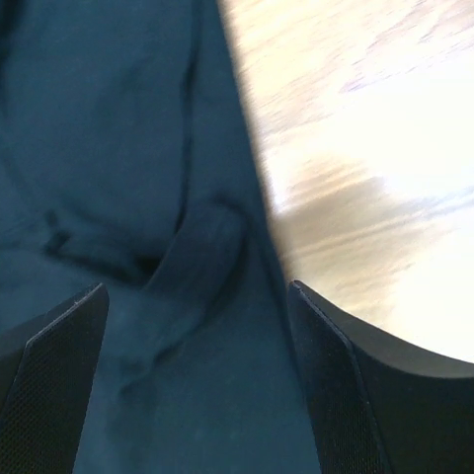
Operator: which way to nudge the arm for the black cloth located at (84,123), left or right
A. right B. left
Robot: B
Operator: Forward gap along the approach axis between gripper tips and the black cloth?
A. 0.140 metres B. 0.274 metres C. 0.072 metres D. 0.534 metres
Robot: A
